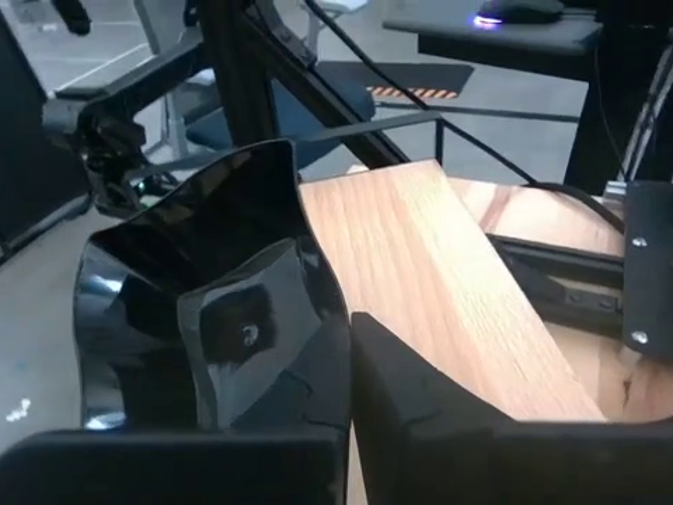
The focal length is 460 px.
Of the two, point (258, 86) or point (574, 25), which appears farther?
point (574, 25)

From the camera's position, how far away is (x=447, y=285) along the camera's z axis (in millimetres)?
220

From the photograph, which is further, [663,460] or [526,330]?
[526,330]

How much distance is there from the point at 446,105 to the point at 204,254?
2548 mm

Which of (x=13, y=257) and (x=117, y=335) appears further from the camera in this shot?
(x=13, y=257)

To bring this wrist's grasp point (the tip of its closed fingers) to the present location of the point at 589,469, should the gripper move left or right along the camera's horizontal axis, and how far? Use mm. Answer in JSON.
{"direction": "right", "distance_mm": 17}

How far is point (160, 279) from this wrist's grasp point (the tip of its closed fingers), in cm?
8.3

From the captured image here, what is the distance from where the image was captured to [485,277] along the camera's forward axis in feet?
0.73

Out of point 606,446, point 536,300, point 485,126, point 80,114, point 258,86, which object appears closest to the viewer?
point 606,446

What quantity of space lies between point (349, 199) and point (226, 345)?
0.516 feet

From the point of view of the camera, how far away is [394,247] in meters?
0.24

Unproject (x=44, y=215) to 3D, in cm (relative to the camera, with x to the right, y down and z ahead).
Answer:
(-136.9, -17.4, 202.7)

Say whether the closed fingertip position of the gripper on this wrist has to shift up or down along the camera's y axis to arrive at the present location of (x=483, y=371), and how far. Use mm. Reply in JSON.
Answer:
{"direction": "down", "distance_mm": 28}

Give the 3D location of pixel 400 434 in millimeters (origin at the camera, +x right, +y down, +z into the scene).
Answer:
(9, 26, 65)

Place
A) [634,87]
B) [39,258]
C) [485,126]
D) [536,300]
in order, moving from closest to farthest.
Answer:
[536,300] < [634,87] < [39,258] < [485,126]

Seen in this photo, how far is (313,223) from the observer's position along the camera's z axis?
0.875 feet

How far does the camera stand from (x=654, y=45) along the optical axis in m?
0.60

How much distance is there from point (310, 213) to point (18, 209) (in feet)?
7.12

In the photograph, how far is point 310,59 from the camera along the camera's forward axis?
324 mm

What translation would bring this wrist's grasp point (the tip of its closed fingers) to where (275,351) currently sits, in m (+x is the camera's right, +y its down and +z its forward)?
(-0.021, 0.010, 0.026)

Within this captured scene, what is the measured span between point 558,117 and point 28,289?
2483 millimetres

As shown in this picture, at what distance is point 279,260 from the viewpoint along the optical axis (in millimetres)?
144

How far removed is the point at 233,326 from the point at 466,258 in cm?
13.4

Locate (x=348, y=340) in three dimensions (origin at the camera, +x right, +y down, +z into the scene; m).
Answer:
(0.002, 0.017, 0.088)

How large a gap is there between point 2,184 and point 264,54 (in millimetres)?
2045

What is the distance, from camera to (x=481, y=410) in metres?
0.06

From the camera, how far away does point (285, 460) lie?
34 millimetres
